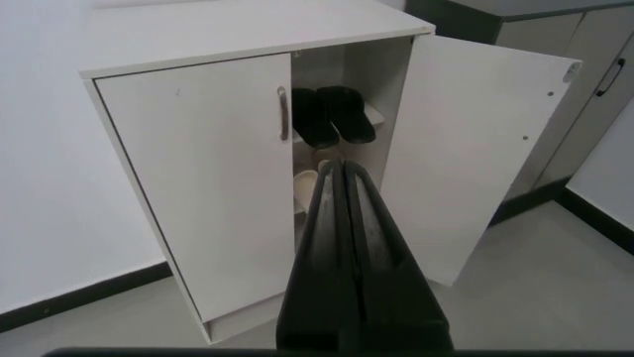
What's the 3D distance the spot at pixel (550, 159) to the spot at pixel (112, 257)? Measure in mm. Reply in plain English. A straight line from the spot at pixel (550, 159) to the spot at pixel (112, 257) would be 1508 millimeters long.
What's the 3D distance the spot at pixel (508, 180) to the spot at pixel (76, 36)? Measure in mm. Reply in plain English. A straight line from the spot at pixel (508, 180) to the spot at pixel (76, 36) would be 915 millimeters long.
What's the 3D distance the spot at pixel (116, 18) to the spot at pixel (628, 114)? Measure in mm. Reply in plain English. A straight line from the spot at pixel (116, 18) to the spot at pixel (628, 114) would be 1609 millimeters long.
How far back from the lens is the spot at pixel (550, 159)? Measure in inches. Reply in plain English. The spot at pixel (550, 159) sits 45.5 inches from the camera.
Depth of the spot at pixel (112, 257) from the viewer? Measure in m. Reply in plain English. In this image, the depth of the spot at pixel (112, 257) is roughly 0.989 meters.
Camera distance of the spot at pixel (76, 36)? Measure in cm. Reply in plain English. The spot at pixel (76, 36) sits 62.6 centimeters from the camera.
